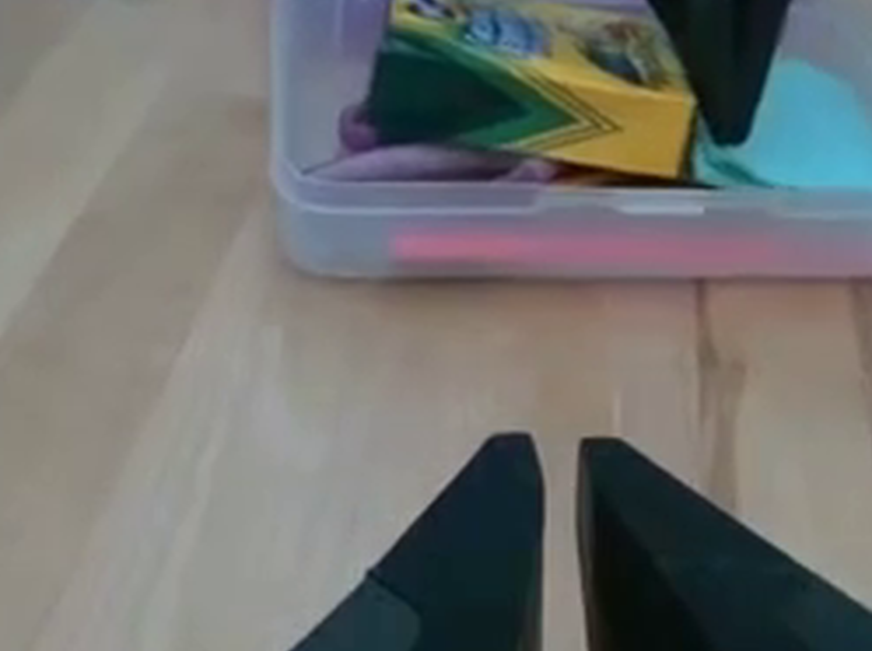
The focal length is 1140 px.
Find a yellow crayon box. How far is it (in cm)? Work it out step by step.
Location: (537, 78)
Edge pixels: (379, 56), (690, 104)
Apparent size = √((690 - 379)² + (104 - 56)²) = 315 px
Real size ≈ 9.6 cm
Depth = focal length × real size / apparent size = 1140 × 9.6 / 315 = 34.7 cm
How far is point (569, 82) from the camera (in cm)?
34.1
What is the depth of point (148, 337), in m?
0.302
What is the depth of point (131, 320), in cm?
30.6
